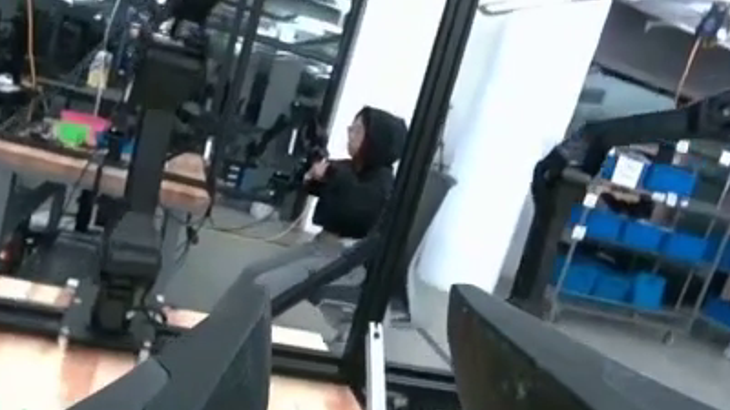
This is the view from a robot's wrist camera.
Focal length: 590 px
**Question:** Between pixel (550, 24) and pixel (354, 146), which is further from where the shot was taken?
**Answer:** pixel (550, 24)

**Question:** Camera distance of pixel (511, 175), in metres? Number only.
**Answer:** 4.22

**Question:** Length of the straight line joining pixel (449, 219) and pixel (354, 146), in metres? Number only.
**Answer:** 1.68

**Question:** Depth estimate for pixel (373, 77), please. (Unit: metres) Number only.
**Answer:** 4.05

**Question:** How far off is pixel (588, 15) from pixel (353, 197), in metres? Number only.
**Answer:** 2.28

